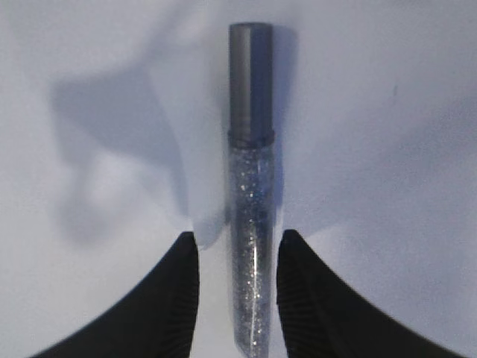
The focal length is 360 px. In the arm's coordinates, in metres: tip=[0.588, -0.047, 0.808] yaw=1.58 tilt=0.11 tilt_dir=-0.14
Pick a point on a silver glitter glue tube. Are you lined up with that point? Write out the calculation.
Silver glitter glue tube: pixel (250, 133)
Going straight down, the gripper lands at: (236, 241)
Gap right in the picture ≈ 0.004 m
Gap up in the picture ≈ 0.038 m
Picture right, in the arm's axes = (cos(yaw), sin(yaw)) = (cos(1.58), sin(1.58)) = (-0.009, 1.000)
Picture up, in the arm's axes = (-sin(yaw), cos(yaw)) = (-1.000, -0.009)
Move = gap right * picture right + gap up * picture up = 0.004 * (-0.009, 1.000) + 0.038 * (-1.000, -0.009) = (-0.038, 0.004) m
New position = tip + move = (0.588, -0.047) + (-0.038, 0.004) = (0.550, -0.043) m
Distance to move = sqrt((-0.038)^2 + 0.004^2) = 0.038 m
Lined up (within 0.02 m)? 0.038 >= 0.02, so no
